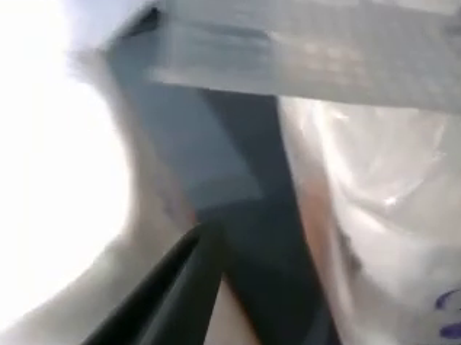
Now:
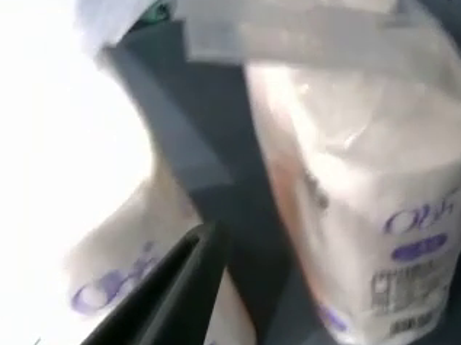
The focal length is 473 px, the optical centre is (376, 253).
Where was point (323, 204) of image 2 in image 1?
[356, 266]
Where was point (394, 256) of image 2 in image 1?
[444, 333]
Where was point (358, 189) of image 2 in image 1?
[402, 261]
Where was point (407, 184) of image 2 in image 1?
out of view
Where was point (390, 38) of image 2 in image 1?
[460, 51]
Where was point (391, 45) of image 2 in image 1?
out of view
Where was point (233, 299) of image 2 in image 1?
out of view
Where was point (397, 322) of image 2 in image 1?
out of view
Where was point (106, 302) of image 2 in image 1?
out of view
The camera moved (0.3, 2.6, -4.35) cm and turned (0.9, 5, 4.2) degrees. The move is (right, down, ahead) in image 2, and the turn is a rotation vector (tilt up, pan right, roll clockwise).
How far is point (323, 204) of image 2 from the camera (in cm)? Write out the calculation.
In image 1: (356, 266)
Lens distortion: small
Without the rotation = (356, 266) rotated by (-0.9, -5, -4.2) degrees = (316, 277)
Shift in y = 277 − 204 = 73 px
Pixels from centre = 277 − 253 = 24 px
Depth = (focal length × move down − pixels from centre × move ahead) / shift = (473 × 2.6 − 24 × (-4.35)) / 73 = (1229.8 − (-104.4)) / 73 = 1334.2 / 73 = 18.3 cm
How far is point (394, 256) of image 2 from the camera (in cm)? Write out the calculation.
In image 1: (444, 333)
Lens distortion: small
Without the rotation = (444, 333) rotated by (-0.9, -5, -4.2) degrees = (408, 336)
Shift in y = 336 − 256 = 80 px
Pixels from centre = 336 − 253 = 83 px
Depth = (focal length × move down − pixels from centre × move ahead) / shift = (473 × 2.6 − 83 × (-4.35)) / 80 = (1229.8 − (-361.05)) / 80 = 1590.85 / 80 = 19.9 cm
